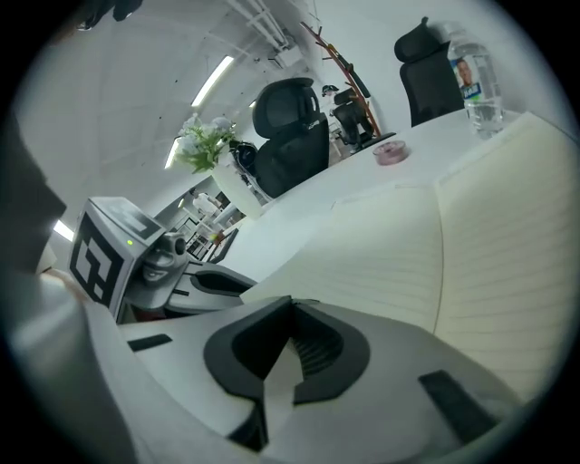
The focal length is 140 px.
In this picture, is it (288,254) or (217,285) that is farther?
(288,254)

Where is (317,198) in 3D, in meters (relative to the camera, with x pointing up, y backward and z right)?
(0.064, -0.286, 0.055)

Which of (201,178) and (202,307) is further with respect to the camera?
(201,178)

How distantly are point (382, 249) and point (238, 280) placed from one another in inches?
6.16

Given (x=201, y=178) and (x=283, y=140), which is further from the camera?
(x=201, y=178)

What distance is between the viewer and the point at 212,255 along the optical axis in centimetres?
45.2

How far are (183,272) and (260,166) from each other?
35.5cm

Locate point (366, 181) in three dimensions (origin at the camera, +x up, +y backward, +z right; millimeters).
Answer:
(82, -218, 132)

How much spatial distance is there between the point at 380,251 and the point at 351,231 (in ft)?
0.141

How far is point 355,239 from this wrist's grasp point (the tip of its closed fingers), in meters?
0.099

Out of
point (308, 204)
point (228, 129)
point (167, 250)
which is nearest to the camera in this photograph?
point (167, 250)

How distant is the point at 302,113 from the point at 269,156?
0.208m

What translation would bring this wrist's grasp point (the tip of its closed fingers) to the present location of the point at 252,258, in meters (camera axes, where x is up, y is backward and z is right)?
(-0.010, -0.163, -0.074)

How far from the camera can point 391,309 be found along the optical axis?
3.02 inches

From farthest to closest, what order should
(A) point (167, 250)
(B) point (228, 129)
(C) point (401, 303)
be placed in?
1. (B) point (228, 129)
2. (A) point (167, 250)
3. (C) point (401, 303)

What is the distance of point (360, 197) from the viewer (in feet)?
0.647

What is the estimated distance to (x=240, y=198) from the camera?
0.405 metres

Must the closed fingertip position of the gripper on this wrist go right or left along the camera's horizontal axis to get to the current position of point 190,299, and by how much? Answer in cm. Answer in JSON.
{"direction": "left", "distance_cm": 7.0}

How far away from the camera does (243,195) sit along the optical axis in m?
0.405

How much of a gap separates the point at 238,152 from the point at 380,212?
1.410 feet

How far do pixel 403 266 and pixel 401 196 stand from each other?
102 mm

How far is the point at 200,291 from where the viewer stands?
9.8 centimetres

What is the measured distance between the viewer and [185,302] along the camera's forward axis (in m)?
0.078

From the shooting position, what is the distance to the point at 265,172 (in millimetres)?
398

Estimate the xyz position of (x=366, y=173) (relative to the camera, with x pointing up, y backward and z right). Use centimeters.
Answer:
(10.6, -23.6, 14.5)

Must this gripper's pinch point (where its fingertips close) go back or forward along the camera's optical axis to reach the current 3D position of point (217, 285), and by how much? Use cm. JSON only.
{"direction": "forward", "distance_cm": 2.3}

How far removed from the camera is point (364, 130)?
168.2cm
